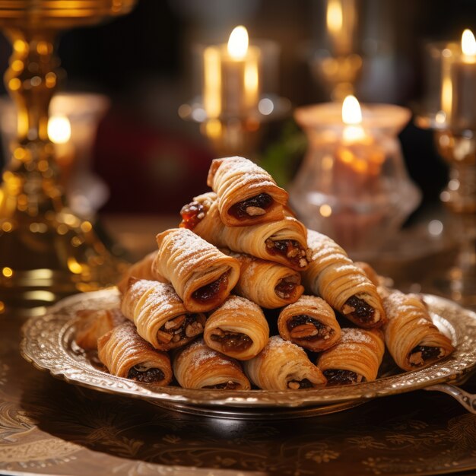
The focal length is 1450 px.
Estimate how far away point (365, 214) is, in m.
1.10
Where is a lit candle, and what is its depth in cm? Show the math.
Position in the image: (231, 77)
Opposite edges: (226, 116), (239, 26)
Size in pixels = √((239 − 226)² + (116 − 26)²) = 91 px
Actual size ≈ 7.4 cm
Distance = focal length × actual size / size in pixels = 1450 × 7.4 / 91 = 117.9 cm
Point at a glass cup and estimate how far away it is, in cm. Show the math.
Position in the image: (353, 177)
Opposite edges: (340, 104), (363, 258)
Size in pixels = √((363 − 340)² + (258 − 104)²) = 156 px
Actual size ≈ 11.8 cm
Distance = focal length × actual size / size in pixels = 1450 × 11.8 / 156 = 109.7 cm
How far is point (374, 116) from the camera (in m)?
1.08
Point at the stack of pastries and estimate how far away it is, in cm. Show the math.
Position in the image: (253, 296)
Opposite edges: (80, 318), (448, 339)
Size in pixels = √((448 − 80)² + (339 − 318)²) = 369 px
Actual size ≈ 21.5 cm
Distance = focal length × actual size / size in pixels = 1450 × 21.5 / 369 = 84.5 cm
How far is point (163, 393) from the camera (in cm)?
80.8
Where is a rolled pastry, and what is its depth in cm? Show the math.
Position in the image: (249, 237)
Opposite edges: (182, 213), (309, 254)
Size in pixels = √((309 − 182)² + (254 − 213)²) = 133 px
Actual size ≈ 7.9 cm
Distance = focal length × actual size / size in pixels = 1450 × 7.9 / 133 = 86.1 cm
